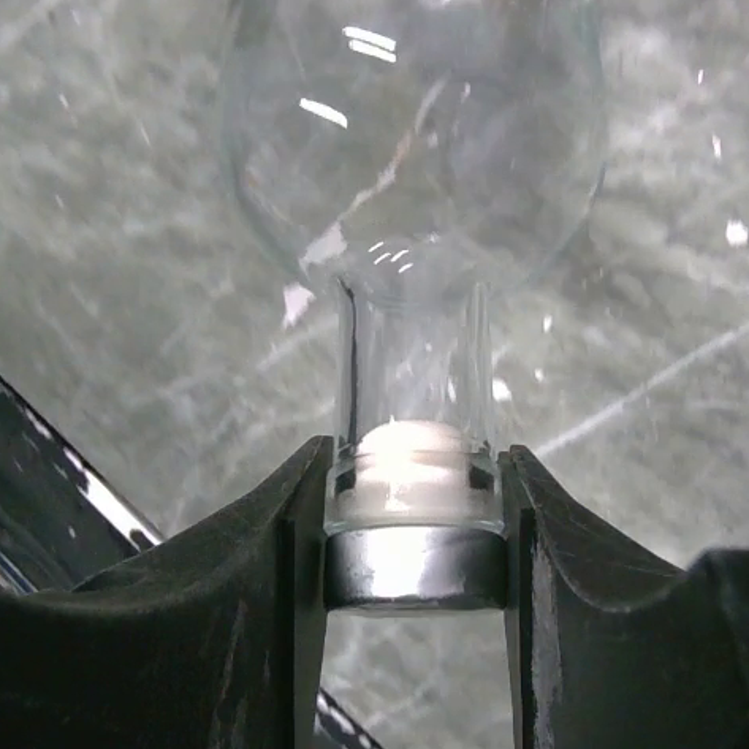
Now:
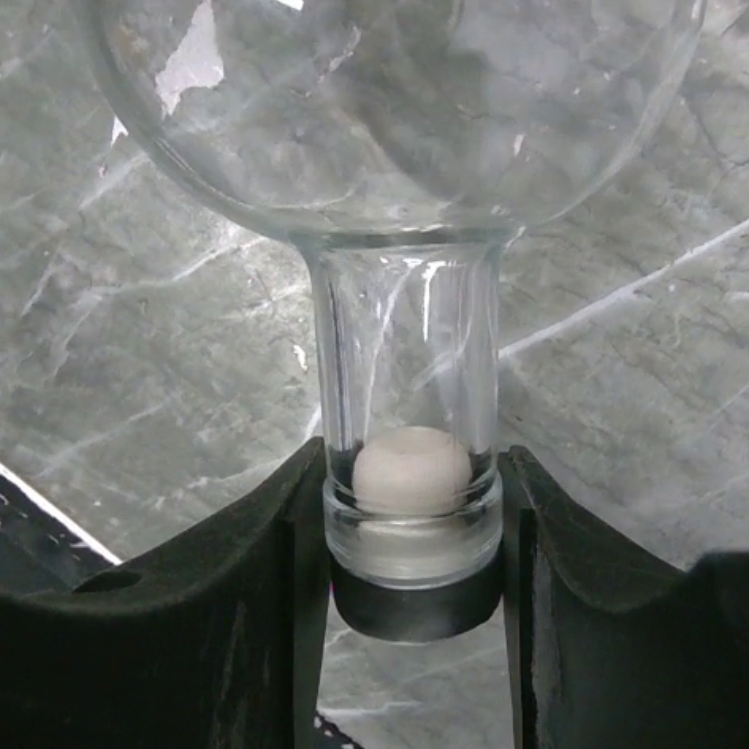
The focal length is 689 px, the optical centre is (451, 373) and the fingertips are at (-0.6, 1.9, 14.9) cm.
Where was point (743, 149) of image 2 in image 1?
[682, 310]
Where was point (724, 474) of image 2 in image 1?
[703, 534]
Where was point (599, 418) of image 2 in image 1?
[608, 498]
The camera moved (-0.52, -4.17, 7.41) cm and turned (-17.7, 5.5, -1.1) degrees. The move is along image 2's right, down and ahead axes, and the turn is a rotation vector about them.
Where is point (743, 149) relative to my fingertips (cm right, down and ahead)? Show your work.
Same point in image 1: (682, 310)
Lens distortion: small
With the camera's turn undone = (682, 310) rotated by (17.7, -5.5, 1.1) degrees = (628, 91)
Disparity in x = 628 − 743 = -115 px
Pixels from centre = 628 − 451 = 177 px
Depth = (focal length × move right − pixels from centre × move ahead) ÷ disparity = (689 × (-0.52) − 177 × 7.41) ÷ (-115) = (-358.28 − 1311.57) ÷ (-115) = -1669.85 ÷ (-115) = 14.5 cm
Right of the camera = (x − centre x) × depth ÷ focal length = (743 − 451) × 14.5 ÷ 689 = 6.1 cm
Down from the camera = (y − centre y) × depth ÷ focal length = (149 − 373) × 14.5 ÷ 689 = -4.7 cm
Offset = (right, down, depth) − fingertips = (6.1, -4.7, 14.5) − (-0.6, 1.9, 14.9) = (6.7, -6.6, -0.4) cm
Is that point where the fingertips would close? no
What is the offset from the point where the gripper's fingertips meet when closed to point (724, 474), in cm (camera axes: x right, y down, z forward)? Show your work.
Same point in image 1: (703, 534)
Lens distortion: small
With the camera's turn undone = (703, 534) rotated by (17.7, -5.5, 1.1) degrees = (624, 320)
Disparity in y = 320 − 474 = -154 px
Pixels from centre = 320 − 373 = -53 px
Depth = (focal length × move down − pixels from centre × move ahead) ÷ disparity = (689 × (-4.17) − (-53) × 7.41) ÷ (-154) = (-2873.13 − (-392.73)) ÷ (-154) = -2480.4 ÷ (-154) = 16.1 cm
Right of the camera = (x − centre x) × depth ÷ focal length = (724 − 451) × 16.1 ÷ 689 = 6.4 cm
Down from the camera = (y − centre y) × depth ÷ focal length = (474 − 373) × 16.1 ÷ 689 = 2.4 cm
Offset = (right, down, depth) − fingertips = (6.4, 2.4, 16.1) − (-0.6, 1.9, 14.9) = (7.0, 0.5, 1.2) cm
Is that point where the fingertips would close? no
